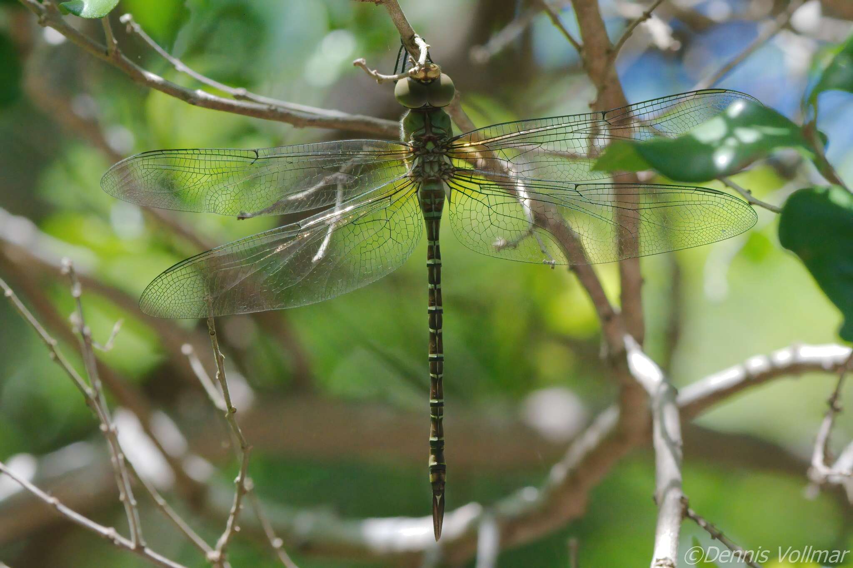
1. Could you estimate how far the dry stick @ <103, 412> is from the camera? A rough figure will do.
18 cm
